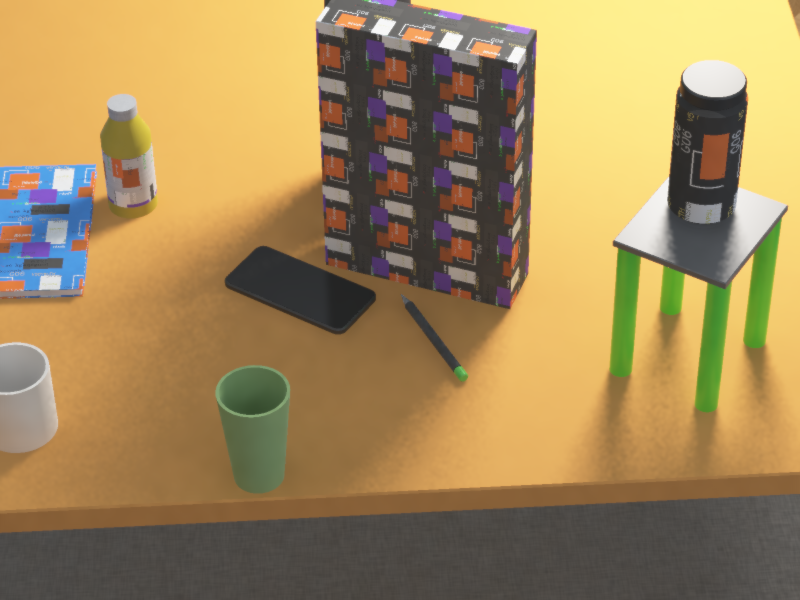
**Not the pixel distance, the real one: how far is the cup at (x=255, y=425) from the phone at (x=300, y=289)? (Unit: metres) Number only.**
0.30

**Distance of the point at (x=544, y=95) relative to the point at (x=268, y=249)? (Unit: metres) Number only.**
0.41

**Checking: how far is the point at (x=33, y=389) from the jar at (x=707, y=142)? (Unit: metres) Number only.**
0.66

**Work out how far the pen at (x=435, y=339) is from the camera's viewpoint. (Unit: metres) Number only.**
2.25

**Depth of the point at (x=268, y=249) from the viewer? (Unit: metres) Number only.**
2.36

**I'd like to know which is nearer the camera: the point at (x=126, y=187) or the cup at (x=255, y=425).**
cup at (x=255, y=425)

